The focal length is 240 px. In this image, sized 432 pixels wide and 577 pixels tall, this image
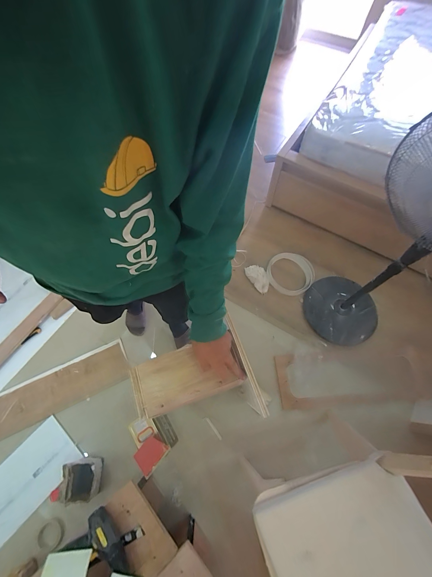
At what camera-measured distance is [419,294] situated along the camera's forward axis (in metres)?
1.30

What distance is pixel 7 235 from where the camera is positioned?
261 mm

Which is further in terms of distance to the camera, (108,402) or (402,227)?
(108,402)

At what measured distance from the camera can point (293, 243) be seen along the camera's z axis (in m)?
1.51

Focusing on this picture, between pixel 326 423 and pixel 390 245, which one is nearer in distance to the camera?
pixel 326 423

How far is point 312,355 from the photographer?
1178 mm

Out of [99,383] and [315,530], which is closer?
[315,530]

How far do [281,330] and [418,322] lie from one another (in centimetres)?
71.1

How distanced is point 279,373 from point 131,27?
1.23m

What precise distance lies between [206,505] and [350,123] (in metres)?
1.78

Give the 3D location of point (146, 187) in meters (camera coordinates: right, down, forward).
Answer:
(-0.076, -0.111, 0.263)

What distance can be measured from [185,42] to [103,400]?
4.254ft

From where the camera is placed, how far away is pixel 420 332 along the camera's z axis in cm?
122.6

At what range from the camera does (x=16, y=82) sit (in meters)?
0.15

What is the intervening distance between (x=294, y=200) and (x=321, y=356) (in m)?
0.93

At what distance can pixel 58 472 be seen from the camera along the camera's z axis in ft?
3.28

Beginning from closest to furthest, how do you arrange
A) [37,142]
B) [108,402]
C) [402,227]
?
1. [37,142]
2. [402,227]
3. [108,402]

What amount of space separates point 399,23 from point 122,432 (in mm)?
2625

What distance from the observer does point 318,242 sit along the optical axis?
153.2 centimetres

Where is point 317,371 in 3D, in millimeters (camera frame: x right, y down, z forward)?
(479, 392, 1131)

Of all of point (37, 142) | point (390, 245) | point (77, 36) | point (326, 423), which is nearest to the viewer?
point (77, 36)

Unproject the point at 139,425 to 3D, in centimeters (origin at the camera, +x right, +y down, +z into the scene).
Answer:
(-28.1, 50.6, 88.6)

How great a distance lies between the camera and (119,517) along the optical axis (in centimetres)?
75.5
